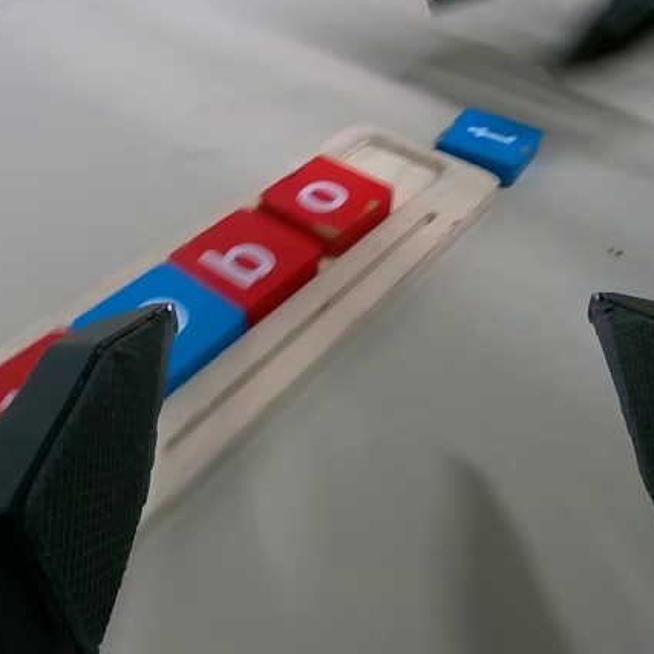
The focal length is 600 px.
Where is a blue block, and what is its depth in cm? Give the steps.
Position in the image: (501, 144)
Endpoints: (455, 120), (529, 162)
Size in the image = sqrt((529 - 455)^2 + (162 - 120)^2) = 85 px
Physical size: about 3.3 cm
Depth = focal length * physical size / size in the image = 600 * 3.3 / 85 = 23.3 cm
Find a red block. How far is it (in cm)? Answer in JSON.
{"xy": [256, 259], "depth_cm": 16.5}
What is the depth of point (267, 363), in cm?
15.2
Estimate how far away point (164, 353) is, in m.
0.100
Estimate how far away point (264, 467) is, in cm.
13.1
